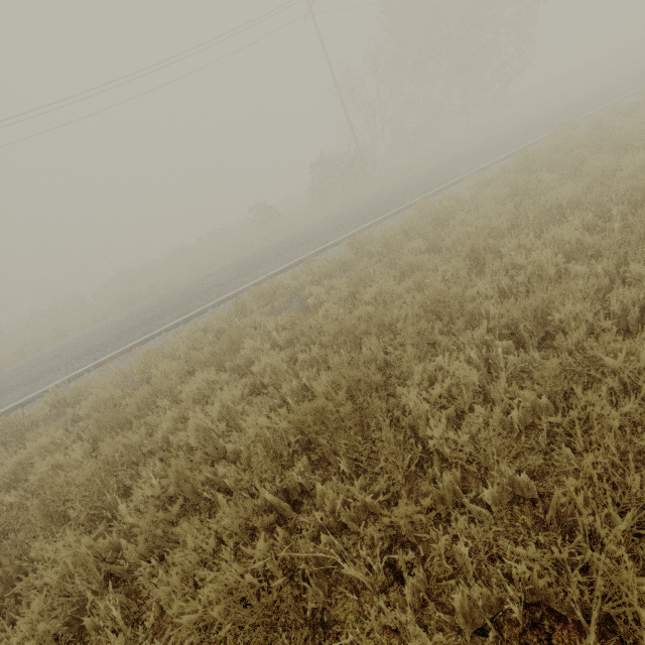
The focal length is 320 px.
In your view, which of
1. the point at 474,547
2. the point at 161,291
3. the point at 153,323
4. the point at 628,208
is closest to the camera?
the point at 474,547

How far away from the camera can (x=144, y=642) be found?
2498 millimetres

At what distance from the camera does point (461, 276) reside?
4.96 metres

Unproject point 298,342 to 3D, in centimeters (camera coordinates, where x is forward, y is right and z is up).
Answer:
(555, -41, -34)

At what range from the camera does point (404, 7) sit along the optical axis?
77.7 ft

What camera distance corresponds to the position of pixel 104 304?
20.5 metres

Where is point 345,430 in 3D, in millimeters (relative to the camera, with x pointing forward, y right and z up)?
(3295, 232, -1107)

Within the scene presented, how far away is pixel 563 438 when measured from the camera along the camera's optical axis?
8.57ft

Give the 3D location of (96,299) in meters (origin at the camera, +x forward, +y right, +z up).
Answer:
(25.75, -18.07, 1.81)

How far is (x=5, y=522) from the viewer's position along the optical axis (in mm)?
4121

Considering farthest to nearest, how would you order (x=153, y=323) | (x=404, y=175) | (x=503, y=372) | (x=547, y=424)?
1. (x=404, y=175)
2. (x=153, y=323)
3. (x=503, y=372)
4. (x=547, y=424)

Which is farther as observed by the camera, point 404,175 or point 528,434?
point 404,175

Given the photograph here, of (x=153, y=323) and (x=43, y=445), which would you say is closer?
(x=43, y=445)

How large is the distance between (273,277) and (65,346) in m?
9.88

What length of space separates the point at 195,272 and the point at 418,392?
1789 cm

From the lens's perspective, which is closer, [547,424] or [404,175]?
[547,424]

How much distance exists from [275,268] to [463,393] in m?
8.72

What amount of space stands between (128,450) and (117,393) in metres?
1.97

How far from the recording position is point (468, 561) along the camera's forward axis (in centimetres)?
199

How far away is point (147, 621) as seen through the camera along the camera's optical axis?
2.56 m

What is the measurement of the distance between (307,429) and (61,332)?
19593 millimetres

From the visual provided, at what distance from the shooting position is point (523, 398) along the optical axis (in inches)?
112
